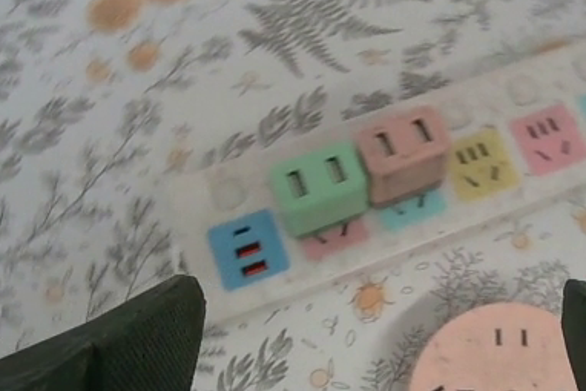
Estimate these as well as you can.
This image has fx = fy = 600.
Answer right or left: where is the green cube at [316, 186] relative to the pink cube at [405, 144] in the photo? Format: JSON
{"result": "left"}
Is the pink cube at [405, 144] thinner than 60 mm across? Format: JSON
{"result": true}
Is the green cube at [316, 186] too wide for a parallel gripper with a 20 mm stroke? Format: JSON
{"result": true}
